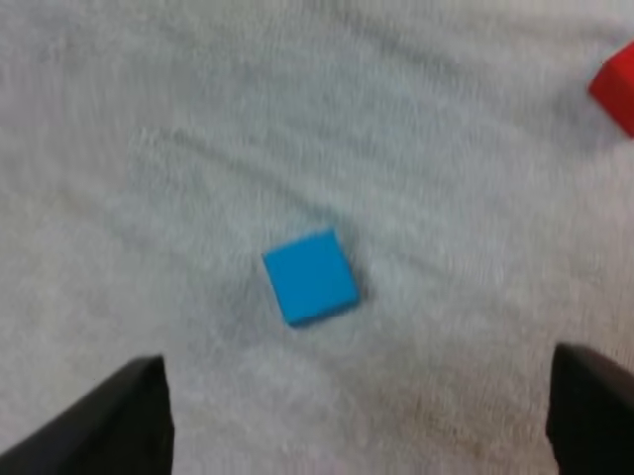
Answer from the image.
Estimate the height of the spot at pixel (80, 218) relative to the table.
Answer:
0.0 cm.
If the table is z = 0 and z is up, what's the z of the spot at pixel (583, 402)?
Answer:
24.0 cm.
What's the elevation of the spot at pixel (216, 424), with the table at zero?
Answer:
0.0 cm.
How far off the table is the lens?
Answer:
34.0 cm.
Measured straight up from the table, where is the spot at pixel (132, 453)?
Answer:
25.0 cm.
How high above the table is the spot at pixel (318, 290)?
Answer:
3.6 cm.
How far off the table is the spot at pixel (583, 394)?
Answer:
24.0 cm.
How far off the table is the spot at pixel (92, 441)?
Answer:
26.3 cm.
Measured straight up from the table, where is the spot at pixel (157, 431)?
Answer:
24.1 cm.
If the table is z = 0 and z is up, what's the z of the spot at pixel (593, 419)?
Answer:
24.2 cm.
